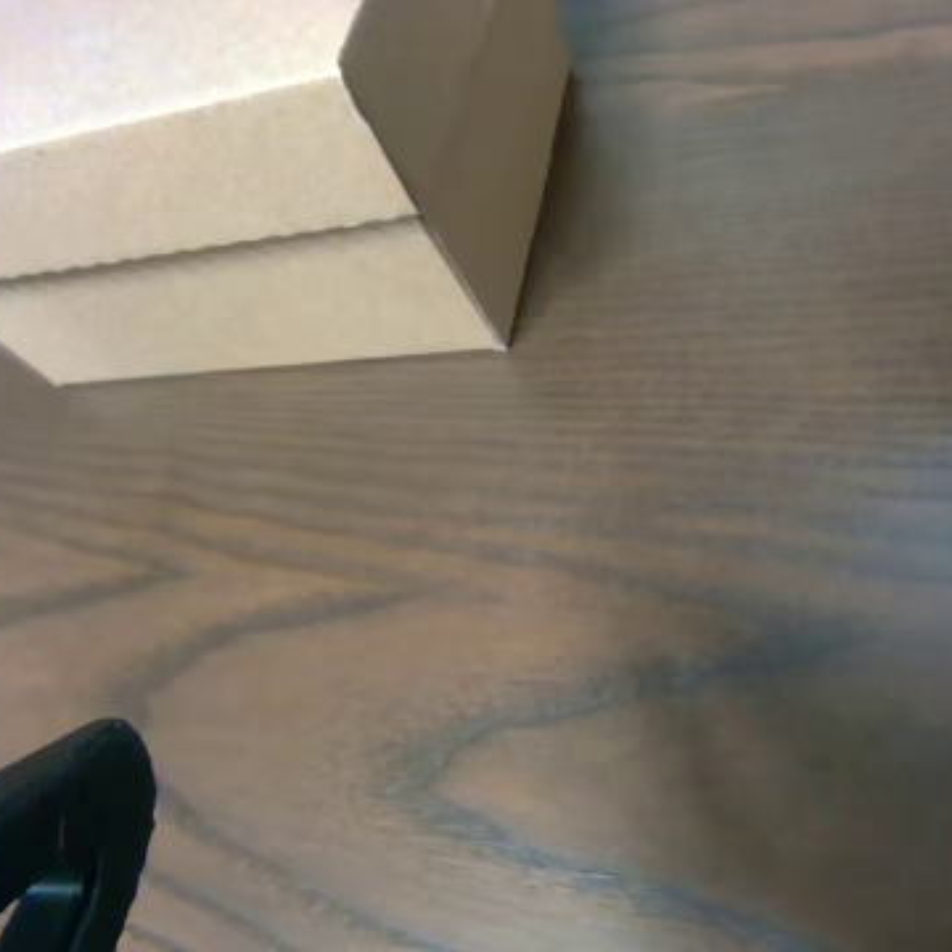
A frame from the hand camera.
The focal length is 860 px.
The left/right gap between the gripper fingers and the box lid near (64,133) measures 115 mm left.
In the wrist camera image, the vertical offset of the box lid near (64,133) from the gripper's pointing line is 61 mm up.
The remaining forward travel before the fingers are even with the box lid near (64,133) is 143 mm.
